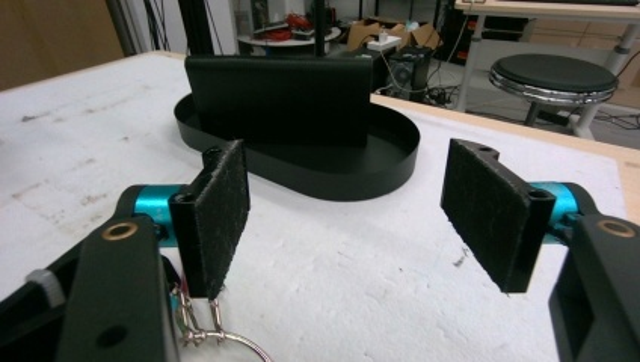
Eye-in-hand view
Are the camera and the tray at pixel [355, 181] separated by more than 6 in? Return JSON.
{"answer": true}
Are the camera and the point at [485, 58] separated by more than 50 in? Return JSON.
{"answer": true}
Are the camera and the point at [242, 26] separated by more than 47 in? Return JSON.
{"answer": true}
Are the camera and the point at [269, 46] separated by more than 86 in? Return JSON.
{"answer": true}
